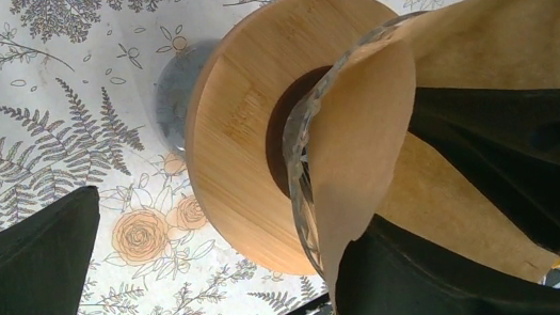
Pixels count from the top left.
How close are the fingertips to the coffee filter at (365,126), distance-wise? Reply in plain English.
The distance from the fingertips to the coffee filter at (365,126) is 5.7 cm.
